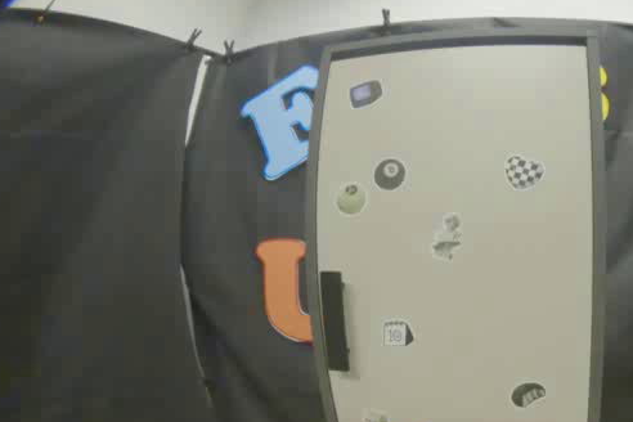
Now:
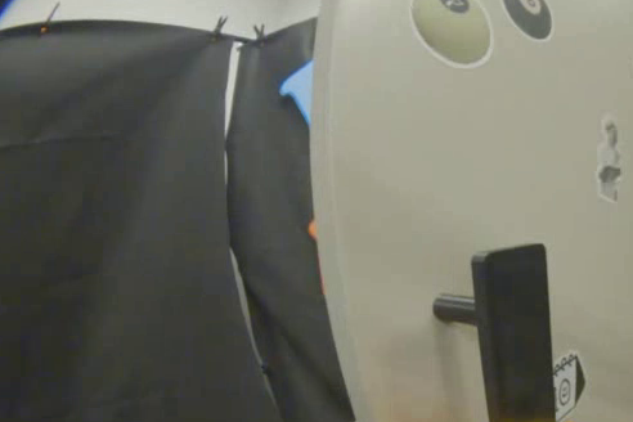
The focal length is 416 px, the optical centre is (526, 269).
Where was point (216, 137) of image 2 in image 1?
[176, 149]
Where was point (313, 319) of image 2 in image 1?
[252, 328]
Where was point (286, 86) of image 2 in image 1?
[247, 108]
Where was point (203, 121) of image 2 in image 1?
[166, 133]
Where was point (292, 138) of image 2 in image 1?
[247, 160]
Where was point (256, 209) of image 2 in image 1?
[208, 222]
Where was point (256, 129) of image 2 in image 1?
[214, 146]
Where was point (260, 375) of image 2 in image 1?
[201, 376]
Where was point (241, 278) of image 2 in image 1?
[189, 285]
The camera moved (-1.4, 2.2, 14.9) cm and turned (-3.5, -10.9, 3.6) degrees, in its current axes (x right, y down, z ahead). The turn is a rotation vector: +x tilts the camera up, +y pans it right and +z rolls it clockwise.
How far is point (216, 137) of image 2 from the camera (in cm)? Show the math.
Match in image 1: (176, 149)
Lens distortion: too large to triangulate
Depth by eye: about 86.1 cm
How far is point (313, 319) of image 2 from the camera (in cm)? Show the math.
Match in image 1: (252, 328)
Lens distortion: too large to triangulate
Depth by eye: about 91.7 cm
